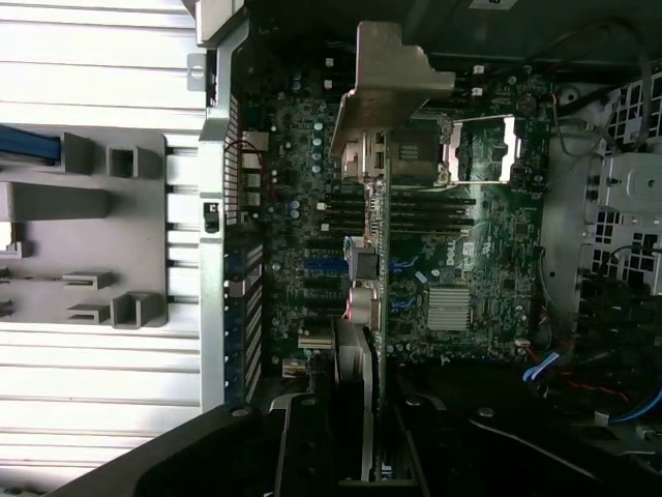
3D dist the silver bracket at (389,93) to the spot at pixel (422,121):
0.333m
range to the silver bracket at (389,93):
0.094m
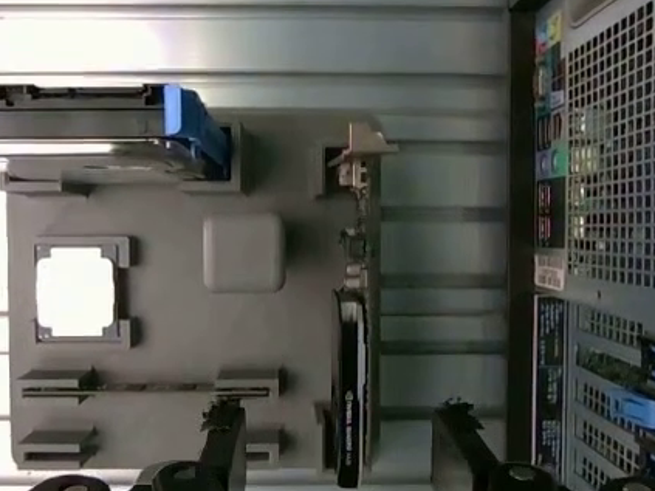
3D dist the gpu at (349,332) to the spot at pixel (113,315):
0.141m
range to the gpu at (349,332):
0.287m
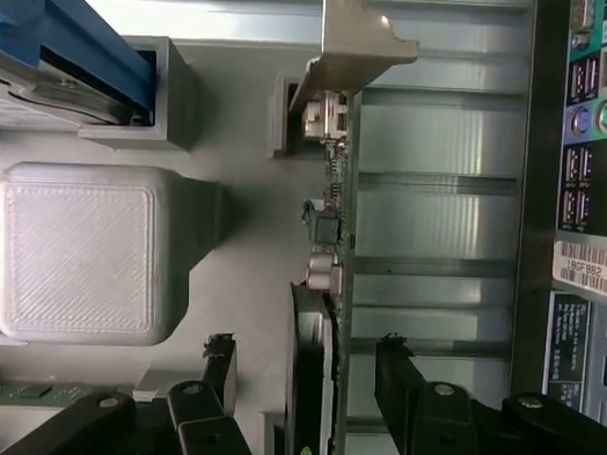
3D dist the gpu at (329,226) to the spot at pixel (247,60):
0.103m
range to the gpu at (329,226):
0.143m
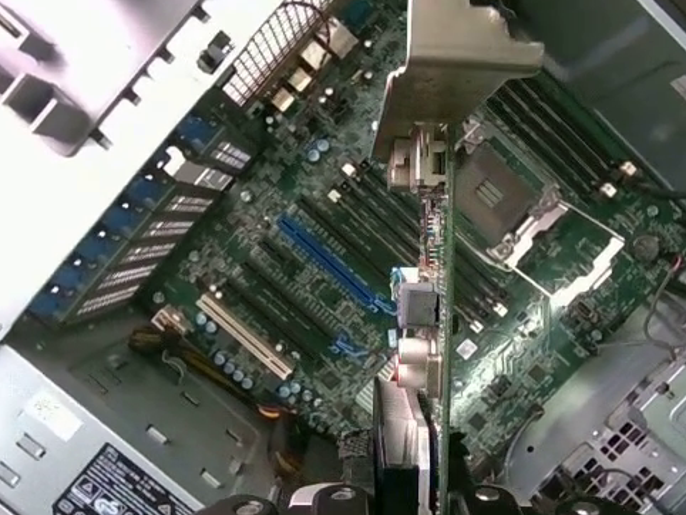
3D dist the spot at pixel (23,60) to the bracket at (451,56):
0.433m
range to the spot at pixel (467,26):
0.094m
